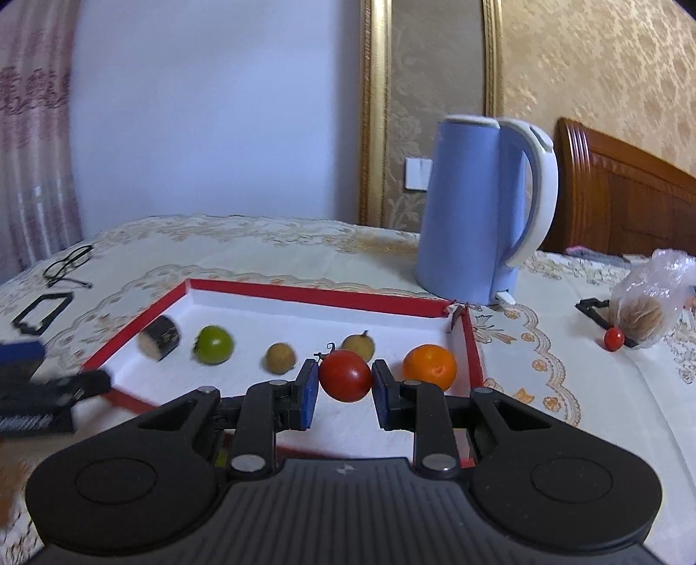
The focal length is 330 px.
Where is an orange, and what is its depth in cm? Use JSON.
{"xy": [430, 366], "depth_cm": 24.0}
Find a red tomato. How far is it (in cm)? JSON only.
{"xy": [345, 376], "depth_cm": 12.4}
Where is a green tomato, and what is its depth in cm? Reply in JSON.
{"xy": [213, 344], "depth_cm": 26.9}
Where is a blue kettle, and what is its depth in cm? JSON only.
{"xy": [483, 208], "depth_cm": 34.9}
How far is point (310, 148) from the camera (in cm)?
95.4
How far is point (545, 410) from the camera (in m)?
0.228
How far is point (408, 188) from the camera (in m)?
0.897
